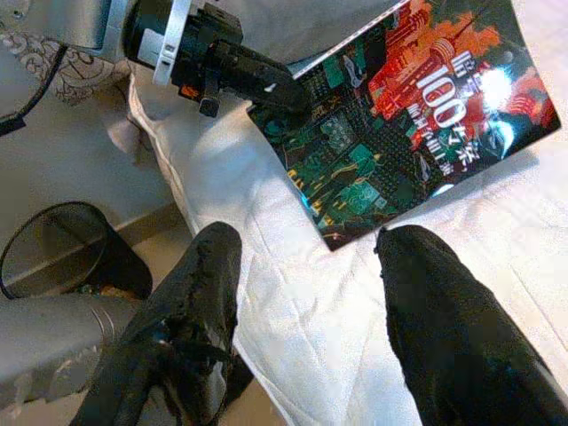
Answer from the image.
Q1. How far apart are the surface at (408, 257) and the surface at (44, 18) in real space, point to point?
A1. 24.3 cm

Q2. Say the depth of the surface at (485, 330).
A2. 6.1 cm

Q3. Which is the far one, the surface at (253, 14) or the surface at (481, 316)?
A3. The surface at (253, 14)

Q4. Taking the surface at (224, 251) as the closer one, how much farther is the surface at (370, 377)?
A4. 16.3 cm

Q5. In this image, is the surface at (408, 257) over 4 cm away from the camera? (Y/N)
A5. Y

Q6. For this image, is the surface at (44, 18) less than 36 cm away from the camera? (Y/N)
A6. Y

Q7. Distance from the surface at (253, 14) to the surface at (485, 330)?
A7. 34.2 cm

